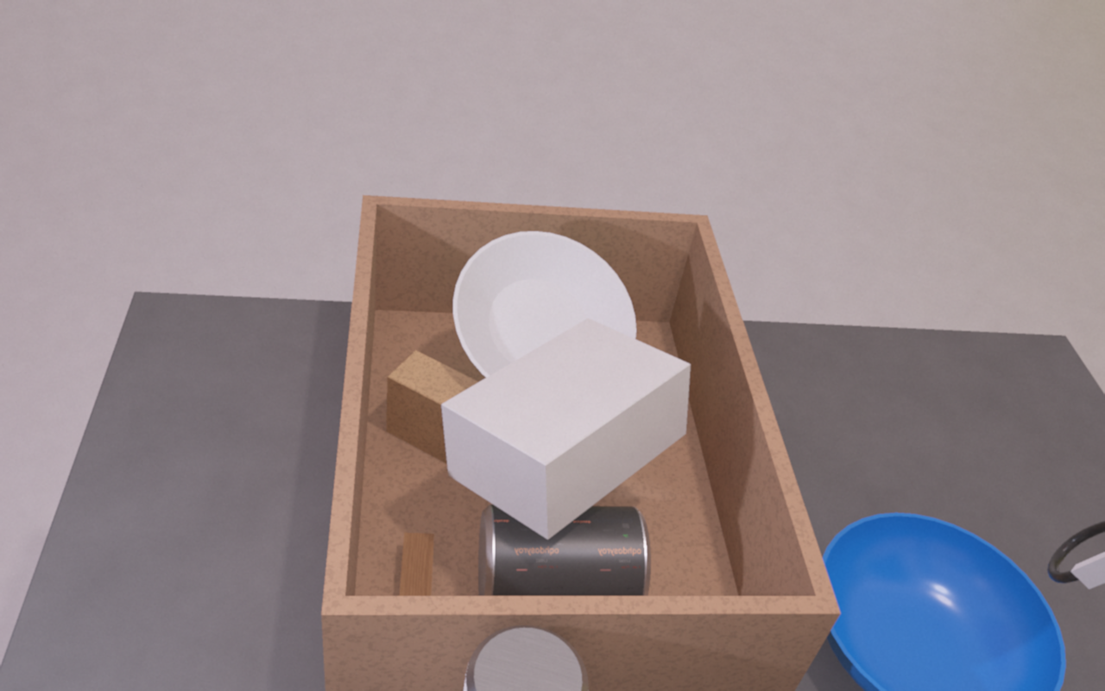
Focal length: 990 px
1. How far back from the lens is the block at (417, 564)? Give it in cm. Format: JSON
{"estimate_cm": 69}
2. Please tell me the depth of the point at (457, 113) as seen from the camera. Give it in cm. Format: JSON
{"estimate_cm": 240}
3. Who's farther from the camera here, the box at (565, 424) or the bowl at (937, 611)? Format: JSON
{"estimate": "bowl"}
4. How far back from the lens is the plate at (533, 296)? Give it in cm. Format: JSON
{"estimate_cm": 79}
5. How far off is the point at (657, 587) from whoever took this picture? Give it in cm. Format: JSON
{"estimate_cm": 72}
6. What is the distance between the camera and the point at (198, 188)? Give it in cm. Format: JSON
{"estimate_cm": 204}
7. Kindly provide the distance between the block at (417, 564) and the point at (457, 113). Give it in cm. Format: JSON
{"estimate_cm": 186}
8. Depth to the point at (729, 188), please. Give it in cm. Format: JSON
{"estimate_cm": 231}
